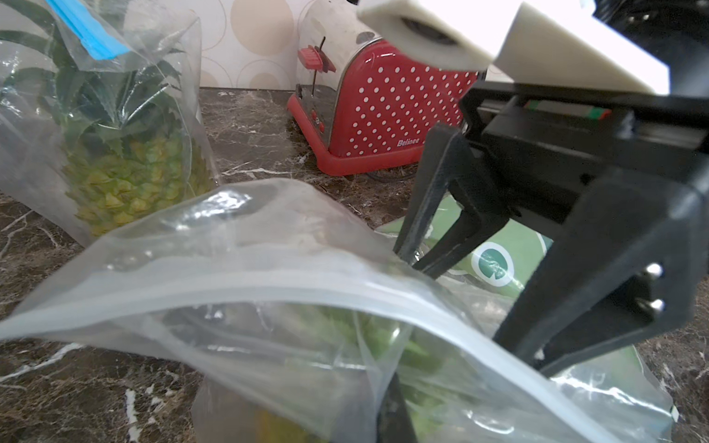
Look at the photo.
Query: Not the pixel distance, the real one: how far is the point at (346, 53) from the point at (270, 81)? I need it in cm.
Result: 30.1 centimetres
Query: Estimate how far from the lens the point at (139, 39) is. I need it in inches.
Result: 7.1 inches
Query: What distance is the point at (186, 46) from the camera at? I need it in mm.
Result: 206 millimetres
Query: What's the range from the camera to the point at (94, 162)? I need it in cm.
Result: 23.5 centimetres
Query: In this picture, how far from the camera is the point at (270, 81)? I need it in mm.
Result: 616 millimetres
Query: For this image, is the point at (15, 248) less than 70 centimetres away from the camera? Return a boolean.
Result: true
